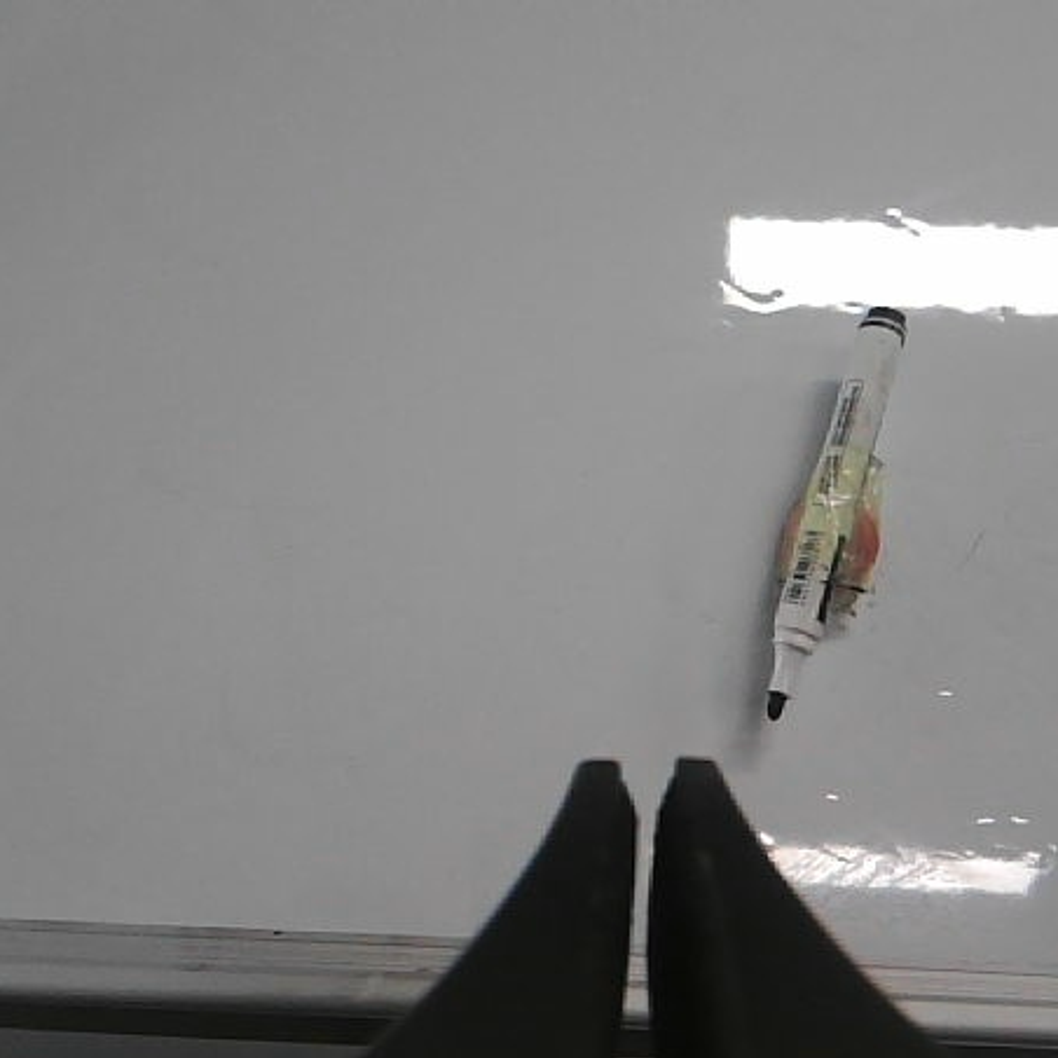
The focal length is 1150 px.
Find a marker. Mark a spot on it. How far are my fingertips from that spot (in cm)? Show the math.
Where the fingertips would meet: pixel (645, 843), depth ≈ 11.6 cm
Marker: pixel (843, 469), depth ≈ 35.3 cm
Ahead = object depth − fingertip depth = 35.3 − 11.6 = 23.7 cm
Right of the fingertips ≈ 6.0 cm
Down from the fingertips ≈ -4.7 cm
Straight-line distance = √(ahead² + right² + down²) = √(23.7² + 6.0² + (-4.7)²) = 24.9 cm
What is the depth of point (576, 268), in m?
0.40
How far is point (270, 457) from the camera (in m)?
0.37
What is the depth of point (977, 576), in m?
0.37
